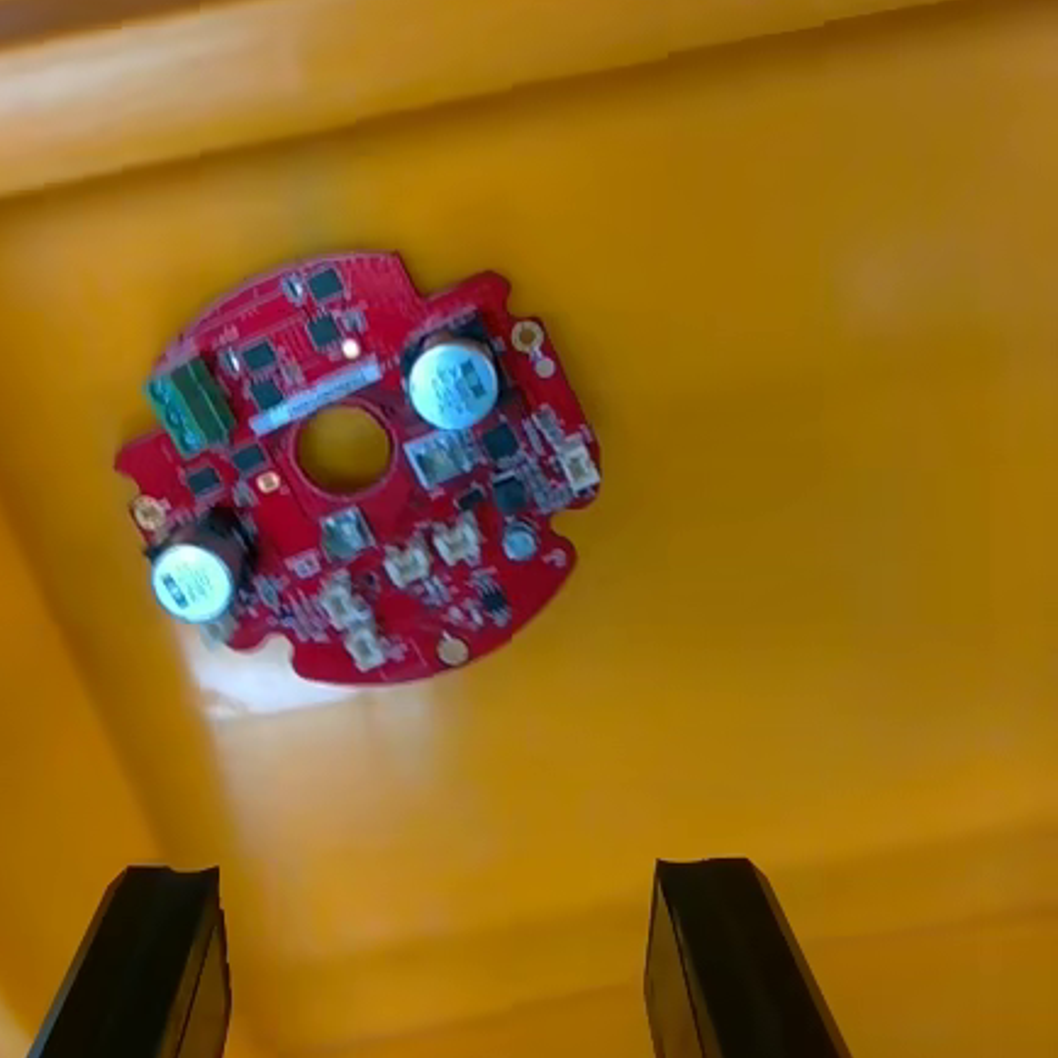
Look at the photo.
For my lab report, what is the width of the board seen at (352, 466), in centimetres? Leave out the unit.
9.1

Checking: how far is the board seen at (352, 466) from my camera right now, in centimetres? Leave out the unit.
19.3

